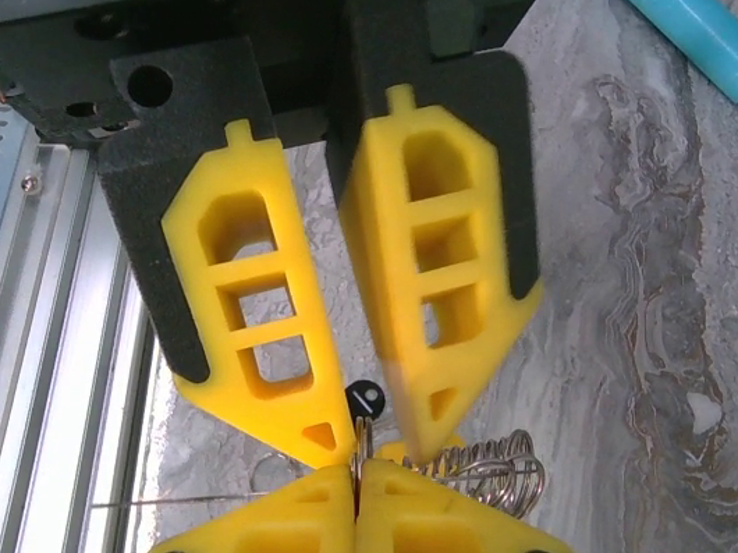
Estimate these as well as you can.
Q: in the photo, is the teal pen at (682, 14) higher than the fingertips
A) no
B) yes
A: B
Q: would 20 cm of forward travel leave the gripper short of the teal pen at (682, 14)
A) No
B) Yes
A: B
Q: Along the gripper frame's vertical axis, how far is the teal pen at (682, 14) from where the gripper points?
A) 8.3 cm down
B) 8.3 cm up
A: B
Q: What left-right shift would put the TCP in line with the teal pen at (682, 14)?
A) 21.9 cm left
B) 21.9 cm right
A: B
